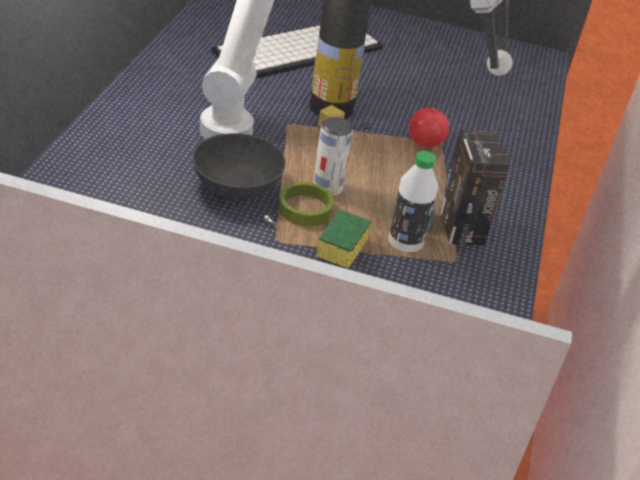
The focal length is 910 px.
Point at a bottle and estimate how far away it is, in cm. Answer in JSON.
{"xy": [414, 205], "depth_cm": 142.9}
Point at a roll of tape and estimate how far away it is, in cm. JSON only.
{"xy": [306, 216], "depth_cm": 149.5}
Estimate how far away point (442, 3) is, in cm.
213.2
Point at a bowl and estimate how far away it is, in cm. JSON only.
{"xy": [238, 165], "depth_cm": 160.3}
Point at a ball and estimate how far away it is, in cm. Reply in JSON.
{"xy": [502, 63], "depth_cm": 144.6}
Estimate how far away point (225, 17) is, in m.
2.045
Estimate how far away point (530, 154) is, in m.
1.763
